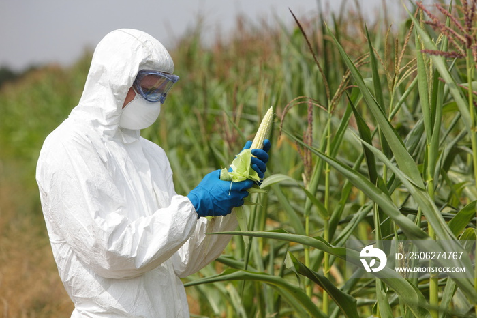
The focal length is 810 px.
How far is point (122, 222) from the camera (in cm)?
196.4
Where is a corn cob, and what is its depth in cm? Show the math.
Position in the image: (263, 129)
Edges: (255, 148), (272, 106)
Size in pixels = sqrt((272 - 255)^2 + (148 - 106)^2) = 45 px
Physical size ≈ 11.6 cm
Distance from the camera = focal length * physical size / size in pixels = 810 * 11.6 / 45 = 208.8 cm
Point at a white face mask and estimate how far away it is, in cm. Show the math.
Position in the image: (139, 113)
Edges: (119, 121), (160, 105)
Size in pixels = sqrt((160 - 119)^2 + (121 - 105)^2) = 44 px
Physical size ≈ 11.6 cm
Distance from the camera = focal length * physical size / size in pixels = 810 * 11.6 / 44 = 213.5 cm
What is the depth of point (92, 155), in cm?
201.1
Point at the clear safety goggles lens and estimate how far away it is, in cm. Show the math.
Position in the image: (154, 84)
Edges: (133, 85), (178, 80)
Size in pixels = sqrt((178 - 133)^2 + (85 - 80)^2) = 45 px
Physical size ≈ 11.9 cm
Distance from the camera = focal length * physical size / size in pixels = 810 * 11.9 / 45 = 214.2 cm
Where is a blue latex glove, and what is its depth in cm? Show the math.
Position in the image: (218, 195)
Edges: (191, 201), (253, 184)
Size in pixels = sqrt((253 - 191)^2 + (201 - 184)^2) = 64 px
Physical size ≈ 16.3 cm
Distance from the camera = focal length * physical size / size in pixels = 810 * 16.3 / 64 = 206.3 cm
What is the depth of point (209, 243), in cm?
223.1
